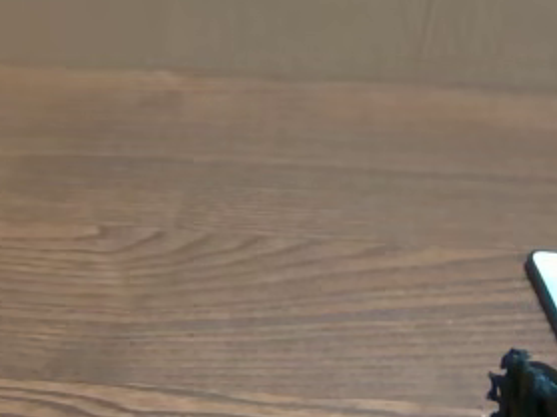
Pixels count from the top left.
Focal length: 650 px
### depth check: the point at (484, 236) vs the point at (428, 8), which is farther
The point at (428, 8).

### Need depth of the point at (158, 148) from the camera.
Approximately 485 millimetres.

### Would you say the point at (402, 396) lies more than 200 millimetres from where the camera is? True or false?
True.

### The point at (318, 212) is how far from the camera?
Approximately 433 millimetres.

